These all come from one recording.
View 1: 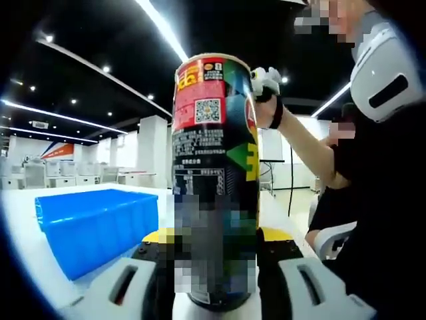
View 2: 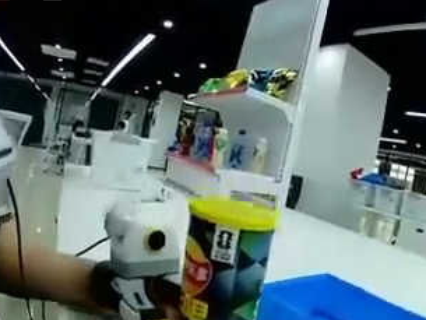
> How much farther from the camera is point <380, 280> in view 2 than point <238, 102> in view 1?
1.8 feet.
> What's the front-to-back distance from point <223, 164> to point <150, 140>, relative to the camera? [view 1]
About 13.2 feet.
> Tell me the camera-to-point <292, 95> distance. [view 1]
About 10.3 feet.
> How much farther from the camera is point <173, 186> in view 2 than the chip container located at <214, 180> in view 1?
5.2 feet.
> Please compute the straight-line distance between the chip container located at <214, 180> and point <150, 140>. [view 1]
About 15.2 feet.
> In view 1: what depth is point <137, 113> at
About 13.0 feet.
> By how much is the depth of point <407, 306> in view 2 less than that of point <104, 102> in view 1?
7.7 feet.
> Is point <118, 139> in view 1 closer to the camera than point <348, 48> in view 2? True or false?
False.
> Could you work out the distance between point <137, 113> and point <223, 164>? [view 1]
About 16.4 feet.
